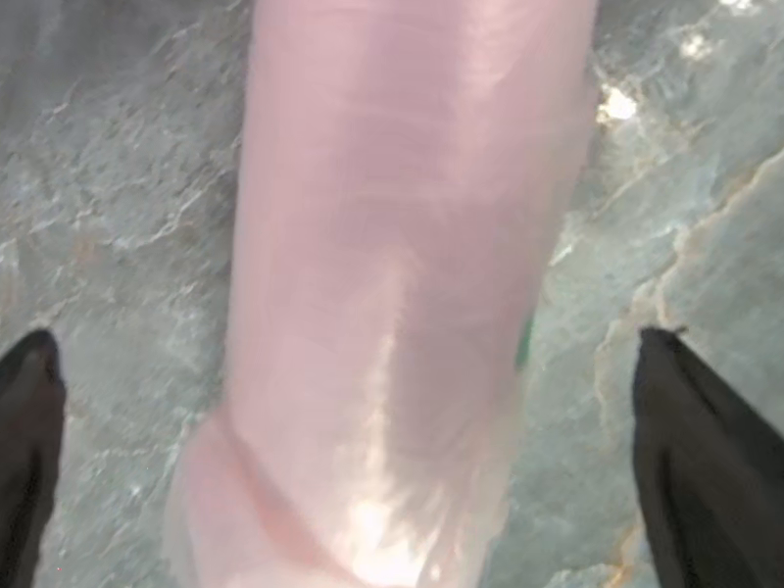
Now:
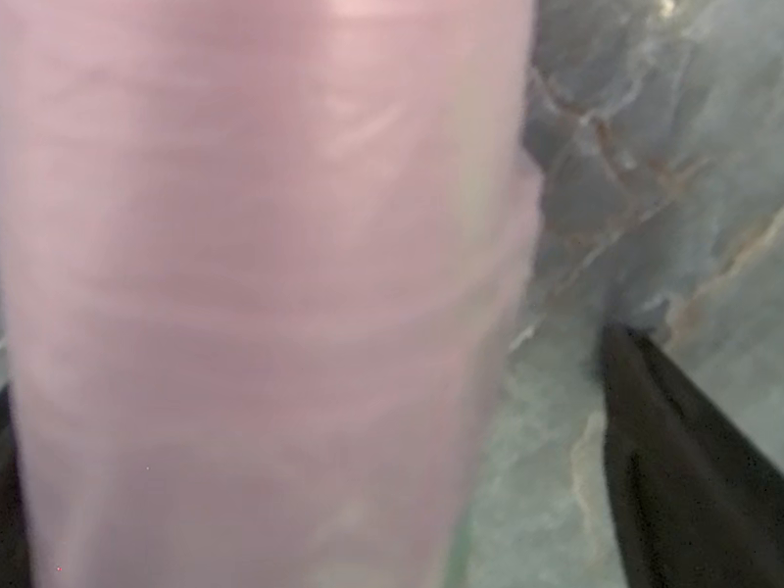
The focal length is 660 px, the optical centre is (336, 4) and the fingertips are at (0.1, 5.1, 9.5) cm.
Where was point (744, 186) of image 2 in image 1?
[736, 143]
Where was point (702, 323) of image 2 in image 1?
[701, 250]
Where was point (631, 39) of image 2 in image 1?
[659, 27]
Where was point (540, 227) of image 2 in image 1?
[584, 164]
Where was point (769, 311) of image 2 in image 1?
[752, 243]
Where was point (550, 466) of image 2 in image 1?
[577, 364]
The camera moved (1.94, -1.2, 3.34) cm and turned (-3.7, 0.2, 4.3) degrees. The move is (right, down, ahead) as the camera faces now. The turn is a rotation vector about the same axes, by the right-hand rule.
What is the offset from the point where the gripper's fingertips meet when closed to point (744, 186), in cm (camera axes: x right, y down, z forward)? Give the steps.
Match in image 1: (736, 143)
Lens distortion: small
Without the rotation = (736, 143) rotated by (3.7, -0.2, -4.3) degrees = (737, 69)
Shift in y = 69 - 186 = -117 px
Pixels from centre = 69 - 4 = 65 px
Depth = (focal length * move down - pixels from centre * move ahead) / shift = (660 * (-1.2) - 65 * 3.34) / (-117) = (-792 - 217.1) / (-117) = -1009.1 / (-117) = 8.6 cm
Right of the camera ≈ 5.3 cm
Down from the camera ≈ 2.2 cm
From the fingertips = (right, down, depth) - fingertips = (5.3, 2.2, 8.6) - (0.1, 5.1, 9.5) = (5.2, -2.9, -0.9) cm
Between the fingers? no
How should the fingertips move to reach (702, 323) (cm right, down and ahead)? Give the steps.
Match in image 1: (701, 250)
Lens distortion: small
Without the rotation = (701, 250) rotated by (3.7, -0.2, -4.3) degrees = (706, 175)
Shift in y = 175 - 323 = -148 px
Pixels from centre = 175 - 4 = 171 px
Depth = (focal length * move down - pixels from centre * move ahead) / shift = (660 * (-1.2) - 171 * 3.34) / (-148) = (-792 - 571.14) / (-148) = -1363.14 / (-148) = 9.2 cm
Right of the camera ≈ 5.1 cm
Down from the camera ≈ 4.2 cm
From the fingertips = (right, down, depth) - fingertips = (5.1, 4.2, 9.2) - (0.1, 5.1, 9.5) = (5.0, -0.9, -0.3) cm
Between the fingers? no
